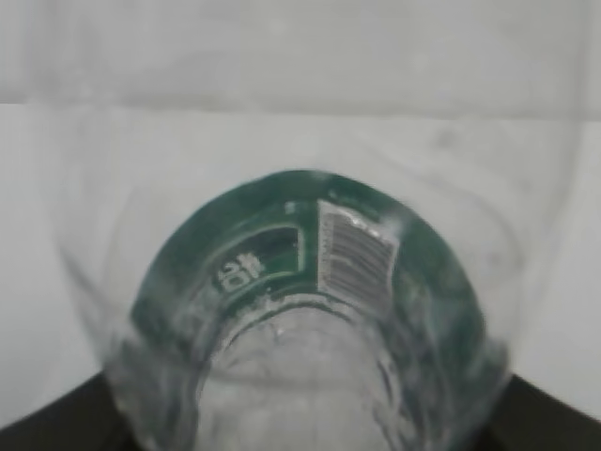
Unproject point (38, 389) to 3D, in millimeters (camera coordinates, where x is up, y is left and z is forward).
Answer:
(-76, 111, 195)

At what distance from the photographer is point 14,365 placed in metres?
0.20

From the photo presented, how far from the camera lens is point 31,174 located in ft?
1.10

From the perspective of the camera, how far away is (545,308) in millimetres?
220

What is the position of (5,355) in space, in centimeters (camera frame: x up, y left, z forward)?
(-6.6, 13.4, 21.0)

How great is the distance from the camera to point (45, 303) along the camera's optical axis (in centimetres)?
23.5

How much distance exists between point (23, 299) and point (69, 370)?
0.06 metres

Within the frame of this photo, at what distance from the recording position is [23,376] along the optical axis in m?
0.20

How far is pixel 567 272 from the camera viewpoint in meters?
0.24

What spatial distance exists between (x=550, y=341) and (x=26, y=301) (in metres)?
0.25

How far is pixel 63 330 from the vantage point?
221 mm

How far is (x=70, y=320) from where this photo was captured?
8.87 inches

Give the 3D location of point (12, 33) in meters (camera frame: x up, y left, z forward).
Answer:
(0.159, 0.262, 0.419)

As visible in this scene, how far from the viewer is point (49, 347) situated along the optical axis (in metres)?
0.21

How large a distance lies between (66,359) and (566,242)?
0.856 feet
